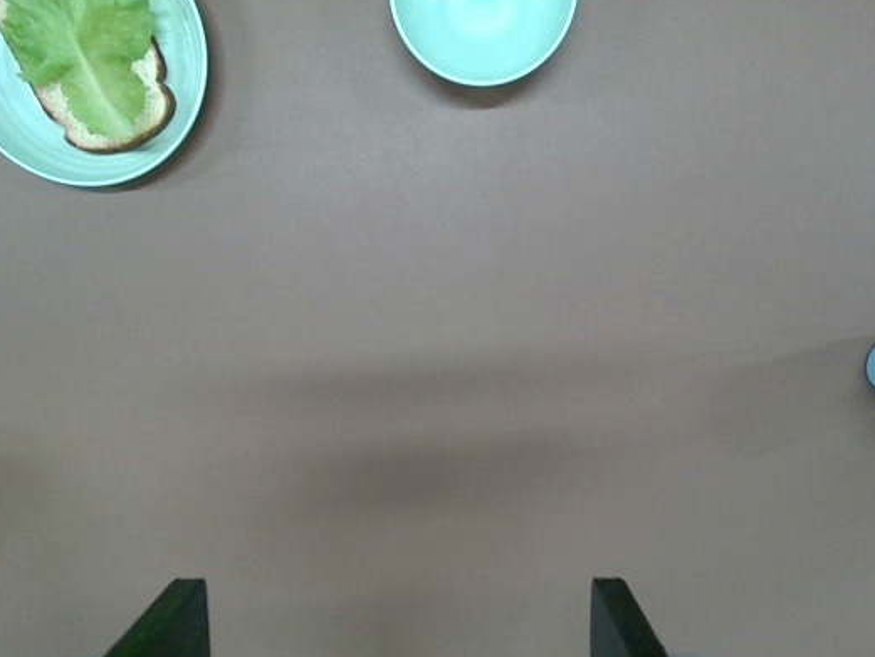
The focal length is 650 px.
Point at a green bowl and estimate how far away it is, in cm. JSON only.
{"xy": [482, 4], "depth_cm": 50.8}
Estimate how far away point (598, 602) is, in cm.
14.1
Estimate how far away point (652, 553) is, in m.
0.604
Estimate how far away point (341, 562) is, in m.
0.605
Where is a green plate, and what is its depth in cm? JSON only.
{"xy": [2, 105], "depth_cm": 51.6}
